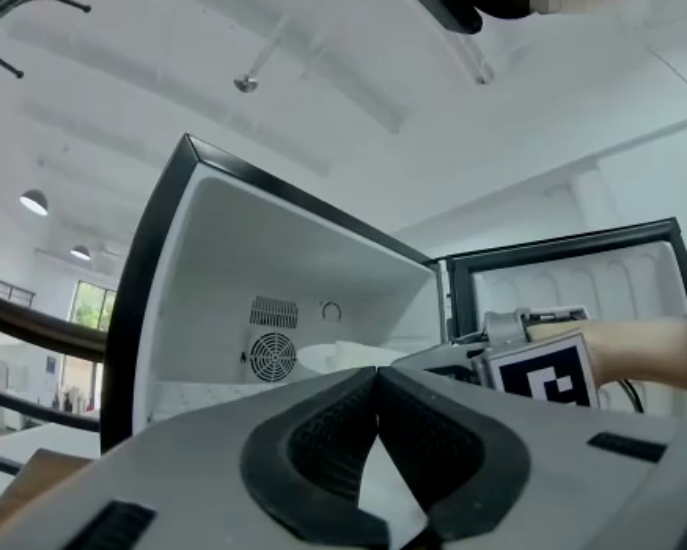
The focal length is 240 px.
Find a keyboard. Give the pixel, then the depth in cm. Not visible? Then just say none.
none
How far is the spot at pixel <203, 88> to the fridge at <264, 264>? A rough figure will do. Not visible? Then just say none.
375 centimeters
